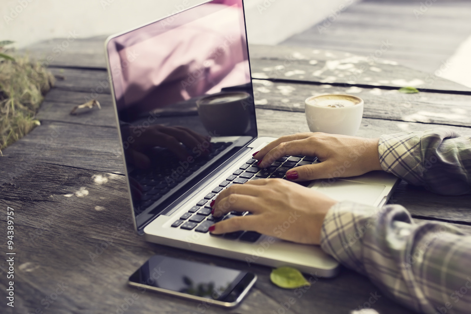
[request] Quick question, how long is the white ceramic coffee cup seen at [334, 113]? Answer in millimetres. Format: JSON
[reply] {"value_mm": 87}
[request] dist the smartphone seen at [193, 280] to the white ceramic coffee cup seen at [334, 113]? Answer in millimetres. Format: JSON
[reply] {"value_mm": 391}
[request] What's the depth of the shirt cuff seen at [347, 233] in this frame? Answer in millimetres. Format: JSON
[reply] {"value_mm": 701}
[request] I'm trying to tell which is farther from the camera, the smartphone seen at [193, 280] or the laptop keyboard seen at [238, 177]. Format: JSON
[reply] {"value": "laptop keyboard"}
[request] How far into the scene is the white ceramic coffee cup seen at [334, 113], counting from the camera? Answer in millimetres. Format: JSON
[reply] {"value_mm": 975}
